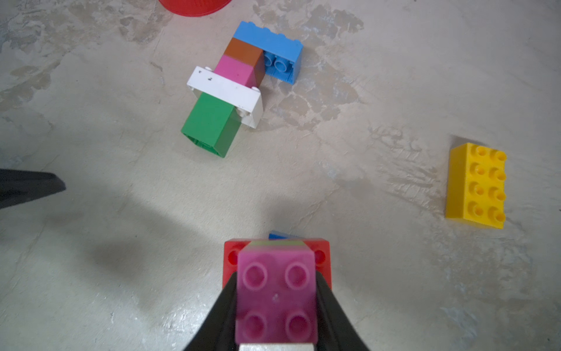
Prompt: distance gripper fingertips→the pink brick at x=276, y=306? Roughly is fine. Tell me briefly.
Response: Something like 0.02 m.

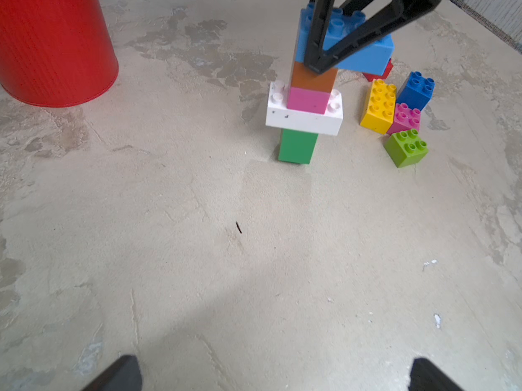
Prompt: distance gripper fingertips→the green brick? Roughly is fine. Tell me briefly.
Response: Something like 0.20 m.

